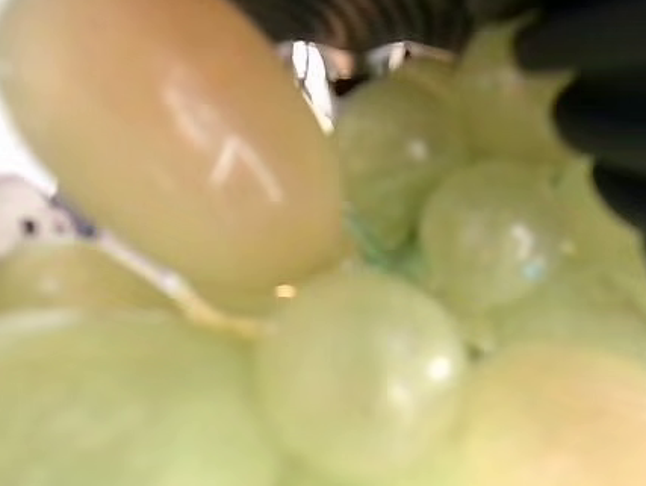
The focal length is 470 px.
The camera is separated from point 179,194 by 6.1 cm.
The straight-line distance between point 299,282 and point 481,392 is 3.2 cm.
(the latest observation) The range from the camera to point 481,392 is 6.7 cm.
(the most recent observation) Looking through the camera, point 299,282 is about 6.9 cm away.
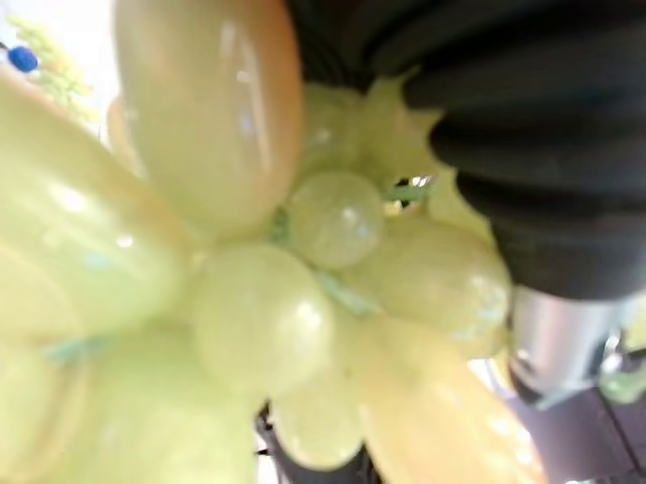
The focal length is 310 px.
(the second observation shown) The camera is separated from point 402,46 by 5.0 cm.
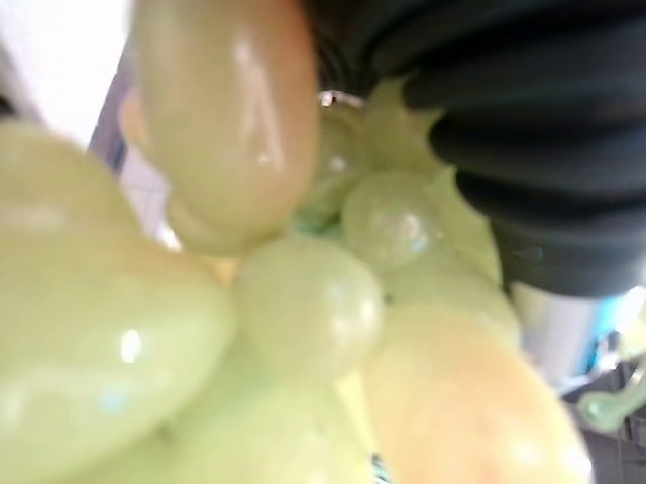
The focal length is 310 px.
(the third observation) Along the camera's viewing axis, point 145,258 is 5.6 cm out.
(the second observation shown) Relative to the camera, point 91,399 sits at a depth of 5.8 cm.
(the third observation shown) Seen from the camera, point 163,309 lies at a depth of 5.2 cm.
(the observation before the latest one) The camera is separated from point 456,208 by 7.2 cm.
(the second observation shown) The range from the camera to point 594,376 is 7.4 cm.
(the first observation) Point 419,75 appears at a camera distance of 8.0 cm.
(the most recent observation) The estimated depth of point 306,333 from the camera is 6.1 cm.
